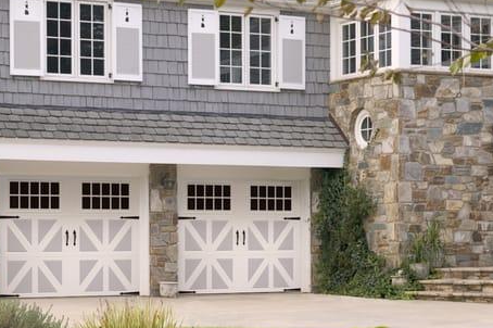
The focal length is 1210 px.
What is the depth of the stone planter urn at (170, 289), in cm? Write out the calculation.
Edges: (158, 289), (178, 289)
True size ≈ 33.3 cm
Size in the image = 178 - 158 = 20 px
Depth = focal length · true size / size in the image = 1210 · 33.3 / 20 = 2014.7 cm
